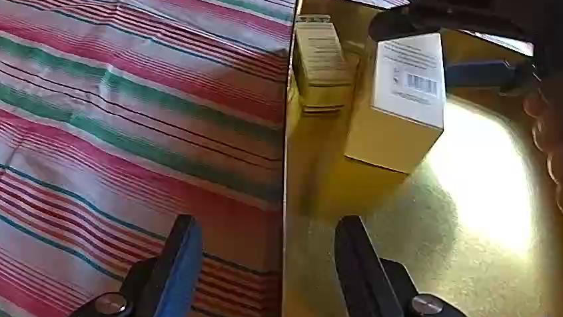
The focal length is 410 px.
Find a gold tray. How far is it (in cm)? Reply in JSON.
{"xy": [477, 271], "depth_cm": 22.8}
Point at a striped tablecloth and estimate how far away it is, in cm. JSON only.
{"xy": [24, 51], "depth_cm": 27.6}
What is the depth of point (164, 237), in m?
0.210
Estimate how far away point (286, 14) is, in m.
0.365
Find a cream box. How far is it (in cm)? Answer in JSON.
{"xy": [400, 105], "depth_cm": 23.4}
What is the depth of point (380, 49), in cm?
26.1
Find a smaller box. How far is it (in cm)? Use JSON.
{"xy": [324, 68], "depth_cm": 27.2}
